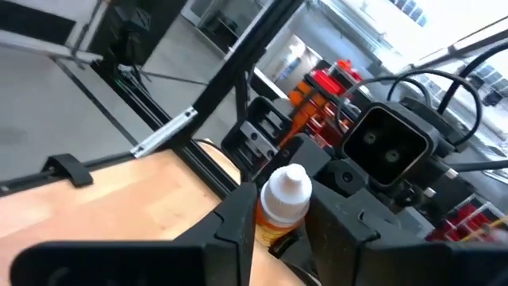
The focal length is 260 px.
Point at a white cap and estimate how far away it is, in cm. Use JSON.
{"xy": [286, 191], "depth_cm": 8.6}
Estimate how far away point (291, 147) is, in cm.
16.8
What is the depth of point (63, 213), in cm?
30.5
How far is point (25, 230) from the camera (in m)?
0.266
